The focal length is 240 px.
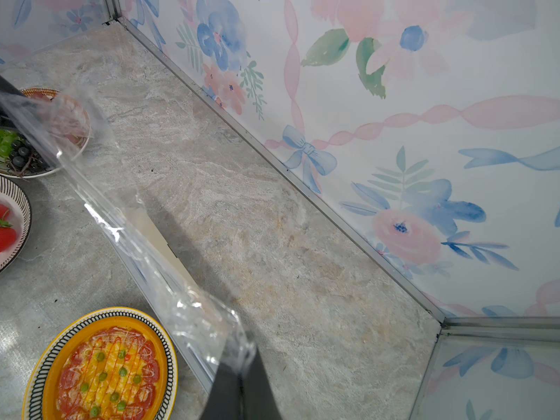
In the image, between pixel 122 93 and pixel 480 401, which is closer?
pixel 480 401

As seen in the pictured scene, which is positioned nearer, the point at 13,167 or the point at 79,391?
the point at 79,391

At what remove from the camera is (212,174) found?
537mm

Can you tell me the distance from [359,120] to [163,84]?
490 millimetres

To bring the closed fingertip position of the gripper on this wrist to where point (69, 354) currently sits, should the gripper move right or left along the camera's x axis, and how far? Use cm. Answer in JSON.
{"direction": "left", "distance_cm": 30.7}

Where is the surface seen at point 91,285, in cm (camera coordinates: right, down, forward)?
(-33.6, 12.5, 37.4)

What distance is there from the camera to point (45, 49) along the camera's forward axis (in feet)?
1.65

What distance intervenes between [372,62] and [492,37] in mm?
131

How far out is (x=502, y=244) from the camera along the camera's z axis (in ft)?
1.51

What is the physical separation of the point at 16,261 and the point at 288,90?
1.923 ft

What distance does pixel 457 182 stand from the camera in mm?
434

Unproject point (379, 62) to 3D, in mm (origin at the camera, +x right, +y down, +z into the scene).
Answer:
(147, -210, 385)

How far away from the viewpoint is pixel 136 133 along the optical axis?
507 millimetres

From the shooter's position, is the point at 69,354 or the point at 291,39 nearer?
the point at 69,354

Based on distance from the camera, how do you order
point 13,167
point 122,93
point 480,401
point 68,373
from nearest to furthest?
point 68,373, point 13,167, point 480,401, point 122,93

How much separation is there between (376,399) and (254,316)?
281 millimetres

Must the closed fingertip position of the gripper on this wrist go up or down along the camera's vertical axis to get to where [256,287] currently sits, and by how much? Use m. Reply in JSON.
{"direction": "down", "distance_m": 0.098}

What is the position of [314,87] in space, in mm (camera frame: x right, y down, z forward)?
(61, -219, 463)

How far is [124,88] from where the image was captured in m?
0.54

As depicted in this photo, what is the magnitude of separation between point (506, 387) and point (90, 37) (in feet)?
3.77

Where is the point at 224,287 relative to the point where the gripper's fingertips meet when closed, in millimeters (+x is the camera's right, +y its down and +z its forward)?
(-99, 93, 364)

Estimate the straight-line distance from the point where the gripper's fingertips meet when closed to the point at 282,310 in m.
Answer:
0.41

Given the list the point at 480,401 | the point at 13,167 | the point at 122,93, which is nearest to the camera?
the point at 13,167

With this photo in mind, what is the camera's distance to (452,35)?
328mm

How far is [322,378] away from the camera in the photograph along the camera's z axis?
465 mm

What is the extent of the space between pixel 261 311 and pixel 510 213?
43.5cm

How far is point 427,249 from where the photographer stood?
1.815 feet
